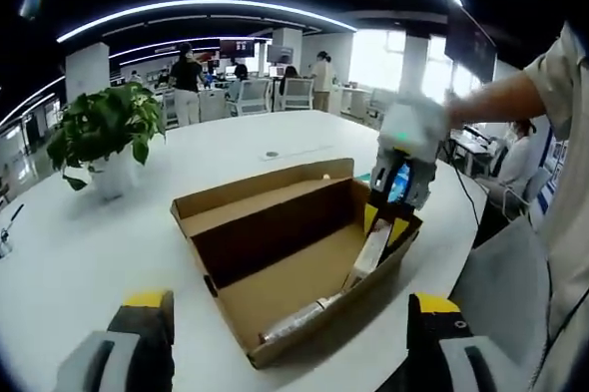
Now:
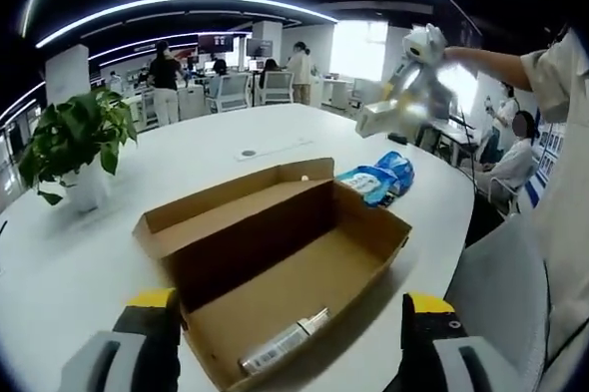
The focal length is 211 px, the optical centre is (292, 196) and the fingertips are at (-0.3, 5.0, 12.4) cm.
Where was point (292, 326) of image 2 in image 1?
[312, 304]
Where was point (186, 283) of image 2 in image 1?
[213, 263]
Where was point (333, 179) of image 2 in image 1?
[352, 177]
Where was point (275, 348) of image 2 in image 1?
[295, 323]
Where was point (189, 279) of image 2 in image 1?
[217, 258]
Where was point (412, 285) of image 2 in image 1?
[421, 284]
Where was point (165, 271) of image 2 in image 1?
[193, 250]
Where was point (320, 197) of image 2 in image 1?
[340, 194]
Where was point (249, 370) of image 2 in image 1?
[269, 340]
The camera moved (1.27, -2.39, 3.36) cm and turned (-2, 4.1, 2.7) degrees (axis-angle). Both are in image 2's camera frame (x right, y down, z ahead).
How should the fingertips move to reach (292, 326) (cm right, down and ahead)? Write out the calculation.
Match in image 1: (312, 304)
Lens distortion: too large to triangulate
Estimated depth ≈ 20.1 cm
Right of the camera ≈ 0.0 cm
Down from the camera ≈ 14.3 cm
Offset = (right, down, depth) − fingertips = (0.0, 14.3, 20.1) − (-0.3, 5.0, 12.4) = (0.3, 9.3, 7.7) cm
Between the fingers? no
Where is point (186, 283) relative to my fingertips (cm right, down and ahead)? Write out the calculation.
Match in image 1: (213, 263)
Lens distortion: too large to triangulate
Estimated depth ≈ 22.1 cm
Right of the camera ≈ -13.2 cm
Down from the camera ≈ 10.8 cm
Offset = (right, down, depth) − fingertips = (-13.2, 10.8, 22.1) − (-0.3, 5.0, 12.4) = (-12.9, 5.8, 9.7) cm
Between the fingers? no
